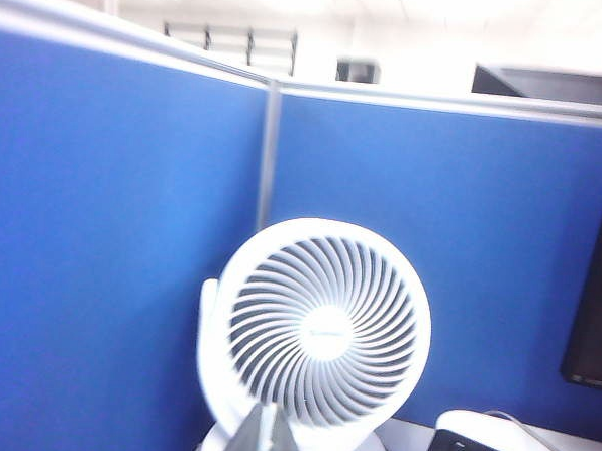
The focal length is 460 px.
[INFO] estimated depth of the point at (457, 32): 354.5 centimeters
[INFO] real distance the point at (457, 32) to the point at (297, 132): 349.1 centimeters
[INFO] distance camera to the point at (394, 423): 57.4 centimeters
